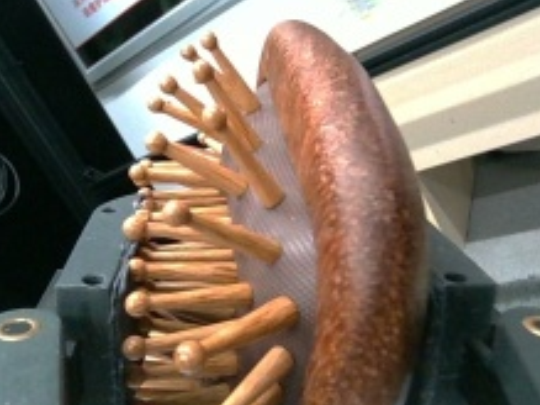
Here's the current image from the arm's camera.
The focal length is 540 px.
**Question:** I need to know: is point (x=501, y=77) nearer the camera than point (x=94, y=302) is? (Y/N)
**Answer:** N

**Question:** I need to know: is point (x=230, y=285) nearer the camera than point (x=366, y=151) is? (Y/N)
**Answer:** N

**Question:** I need to know: is point (x=417, y=25) nearer the camera than point (x=343, y=191) is? (Y/N)
**Answer:** N

**Question:** Estimate depth: point (x=380, y=154). Round it.
**Answer:** roughly 7cm

